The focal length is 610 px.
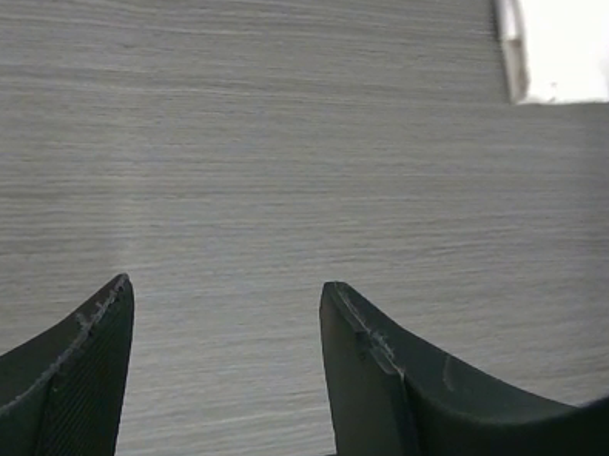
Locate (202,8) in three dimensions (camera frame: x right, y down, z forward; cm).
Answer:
(-6.1, -13.1, 35.4)

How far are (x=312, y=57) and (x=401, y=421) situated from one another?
0.33 meters

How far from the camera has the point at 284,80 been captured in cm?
37.5

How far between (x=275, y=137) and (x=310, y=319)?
114 mm

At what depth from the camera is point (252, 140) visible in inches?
14.33

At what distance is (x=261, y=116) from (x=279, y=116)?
12mm

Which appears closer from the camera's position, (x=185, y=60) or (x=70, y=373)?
(x=70, y=373)

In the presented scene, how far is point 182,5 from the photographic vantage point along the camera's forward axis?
1.144 feet

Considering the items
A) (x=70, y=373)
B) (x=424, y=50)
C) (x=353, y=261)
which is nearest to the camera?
(x=70, y=373)

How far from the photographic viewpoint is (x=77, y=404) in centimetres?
9.1

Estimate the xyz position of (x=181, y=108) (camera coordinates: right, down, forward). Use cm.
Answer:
(-7.2, -6.9, 34.6)

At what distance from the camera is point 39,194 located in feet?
1.02

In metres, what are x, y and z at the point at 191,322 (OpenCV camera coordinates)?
(-0.065, 0.054, 0.345)

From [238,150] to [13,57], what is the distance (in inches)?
5.30

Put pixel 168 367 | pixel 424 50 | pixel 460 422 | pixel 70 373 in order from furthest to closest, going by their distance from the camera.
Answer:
1. pixel 424 50
2. pixel 168 367
3. pixel 70 373
4. pixel 460 422

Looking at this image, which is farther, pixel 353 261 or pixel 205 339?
pixel 353 261

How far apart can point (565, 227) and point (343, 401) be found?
15.48 inches

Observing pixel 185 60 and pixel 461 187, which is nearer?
pixel 185 60

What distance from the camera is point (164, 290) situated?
33.8cm

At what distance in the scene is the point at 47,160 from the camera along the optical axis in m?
0.31

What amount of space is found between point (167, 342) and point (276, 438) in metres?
0.09

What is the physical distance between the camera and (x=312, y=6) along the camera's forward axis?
38.5 cm

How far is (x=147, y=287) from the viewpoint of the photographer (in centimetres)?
33.4
